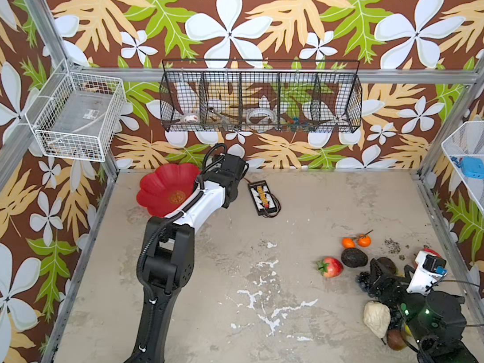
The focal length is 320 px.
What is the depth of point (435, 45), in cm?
89.5
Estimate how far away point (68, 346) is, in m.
0.846
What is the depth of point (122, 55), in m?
0.912
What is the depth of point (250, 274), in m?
0.962
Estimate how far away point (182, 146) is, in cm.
118.3
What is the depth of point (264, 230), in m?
1.061
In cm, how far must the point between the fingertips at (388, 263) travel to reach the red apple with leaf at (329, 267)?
18.7
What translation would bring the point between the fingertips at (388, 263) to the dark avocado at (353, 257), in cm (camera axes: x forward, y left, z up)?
16.1, 3.4, -1.4
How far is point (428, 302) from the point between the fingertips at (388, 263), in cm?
20.4
